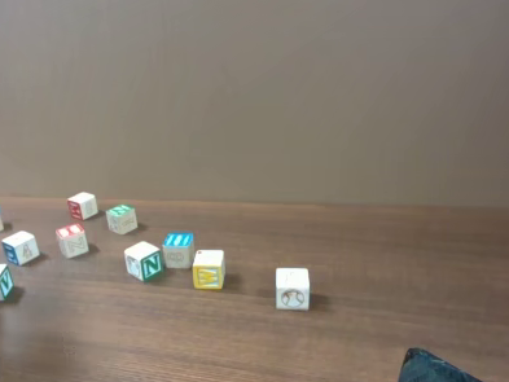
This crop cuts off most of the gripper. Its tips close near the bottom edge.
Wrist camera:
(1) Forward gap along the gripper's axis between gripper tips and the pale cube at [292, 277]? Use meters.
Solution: 0.266
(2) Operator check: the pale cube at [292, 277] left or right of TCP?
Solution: right
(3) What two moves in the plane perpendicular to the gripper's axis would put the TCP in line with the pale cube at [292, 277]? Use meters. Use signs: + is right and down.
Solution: 0.088, 0.149
